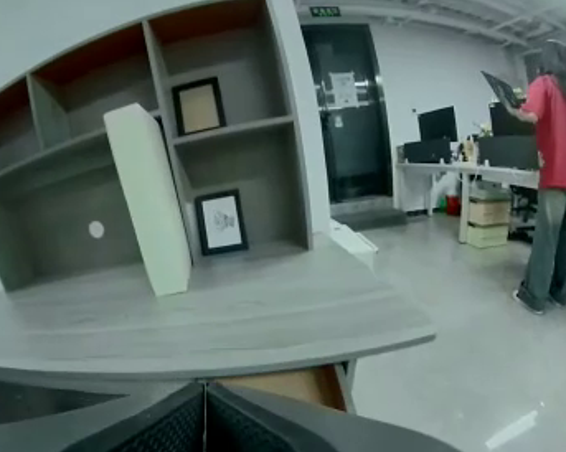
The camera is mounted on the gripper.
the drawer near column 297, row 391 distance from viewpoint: 322 millimetres
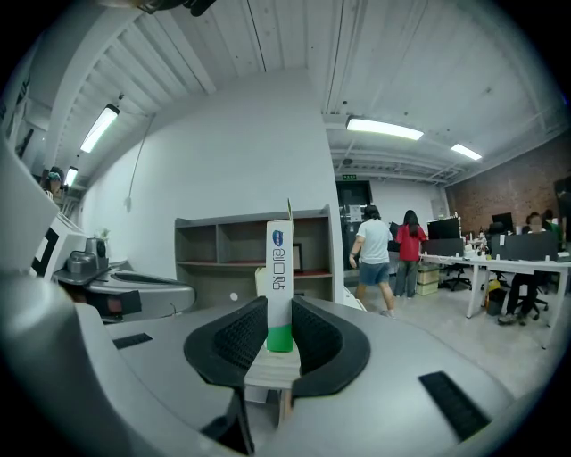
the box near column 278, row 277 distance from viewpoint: 104 millimetres
